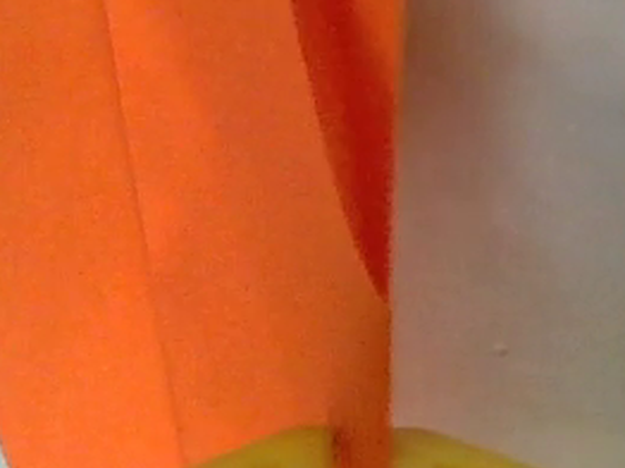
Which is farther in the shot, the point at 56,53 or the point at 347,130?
the point at 56,53

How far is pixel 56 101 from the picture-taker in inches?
5.33

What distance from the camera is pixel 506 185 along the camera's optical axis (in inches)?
3.75

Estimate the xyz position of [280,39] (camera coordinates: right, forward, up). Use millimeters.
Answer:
(-3, 101, 21)

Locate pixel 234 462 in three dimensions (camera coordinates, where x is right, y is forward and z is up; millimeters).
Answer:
(-7, 85, -19)

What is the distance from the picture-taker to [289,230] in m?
0.105

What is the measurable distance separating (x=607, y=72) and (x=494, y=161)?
0.015 m

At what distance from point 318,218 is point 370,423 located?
0.022 m

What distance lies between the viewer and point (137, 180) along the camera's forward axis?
124 millimetres

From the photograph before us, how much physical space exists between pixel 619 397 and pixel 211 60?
0.058 m

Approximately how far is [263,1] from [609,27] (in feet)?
0.124

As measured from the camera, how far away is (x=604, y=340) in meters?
0.091

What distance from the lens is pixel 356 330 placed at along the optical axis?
0.321 ft

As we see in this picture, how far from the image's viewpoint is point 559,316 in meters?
0.094

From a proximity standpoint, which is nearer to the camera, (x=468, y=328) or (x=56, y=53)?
(x=468, y=328)

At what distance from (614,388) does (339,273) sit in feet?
0.097

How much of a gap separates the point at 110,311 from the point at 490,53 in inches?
2.65

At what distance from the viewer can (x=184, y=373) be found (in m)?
0.123

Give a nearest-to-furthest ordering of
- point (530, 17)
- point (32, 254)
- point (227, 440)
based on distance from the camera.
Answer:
point (530, 17)
point (227, 440)
point (32, 254)

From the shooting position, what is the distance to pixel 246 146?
0.354 ft

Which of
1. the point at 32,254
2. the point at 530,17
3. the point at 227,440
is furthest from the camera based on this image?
the point at 32,254

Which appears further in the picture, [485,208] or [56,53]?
[56,53]

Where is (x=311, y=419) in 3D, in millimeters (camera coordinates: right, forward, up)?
(0, 106, -20)
